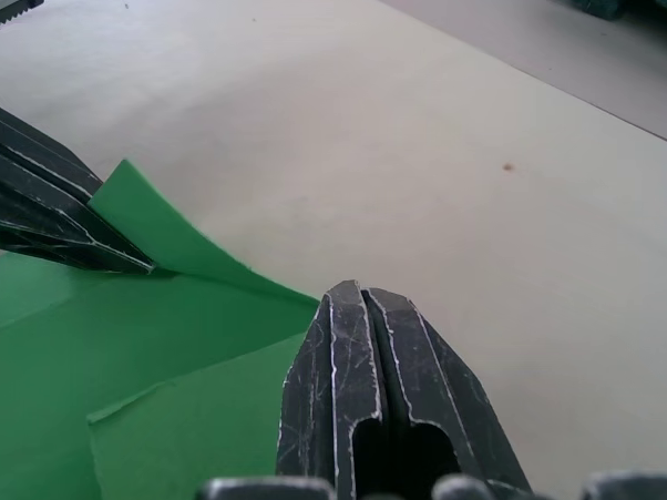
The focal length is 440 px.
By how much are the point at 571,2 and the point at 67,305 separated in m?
0.341

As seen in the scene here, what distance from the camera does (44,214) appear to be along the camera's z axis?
4.39 inches

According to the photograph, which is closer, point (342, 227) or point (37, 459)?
point (37, 459)

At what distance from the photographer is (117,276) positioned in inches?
5.45

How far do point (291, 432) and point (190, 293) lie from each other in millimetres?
82

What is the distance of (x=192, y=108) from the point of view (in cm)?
21.2

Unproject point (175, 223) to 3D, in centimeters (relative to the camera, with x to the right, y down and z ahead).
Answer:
(-4.9, -0.8, 13.3)

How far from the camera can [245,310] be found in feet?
0.410

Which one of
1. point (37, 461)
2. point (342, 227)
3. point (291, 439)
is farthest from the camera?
point (342, 227)

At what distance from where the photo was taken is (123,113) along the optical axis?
0.687 feet

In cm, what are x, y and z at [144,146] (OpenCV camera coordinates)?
(-8.5, -4.7, 19.4)

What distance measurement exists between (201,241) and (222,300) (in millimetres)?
20

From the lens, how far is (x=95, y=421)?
115mm

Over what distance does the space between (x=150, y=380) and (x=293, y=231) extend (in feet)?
0.231

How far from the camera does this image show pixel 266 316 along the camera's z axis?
0.122m

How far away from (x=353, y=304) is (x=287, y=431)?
0.090 feet

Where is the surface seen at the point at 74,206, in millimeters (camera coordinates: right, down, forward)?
(-71, -12, 117)

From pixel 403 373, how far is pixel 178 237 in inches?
3.69

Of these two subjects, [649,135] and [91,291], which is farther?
[649,135]

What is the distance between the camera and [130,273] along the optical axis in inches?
5.36

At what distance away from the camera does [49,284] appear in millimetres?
140

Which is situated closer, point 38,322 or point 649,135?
point 38,322

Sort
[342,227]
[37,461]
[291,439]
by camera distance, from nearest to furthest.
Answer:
[291,439], [37,461], [342,227]
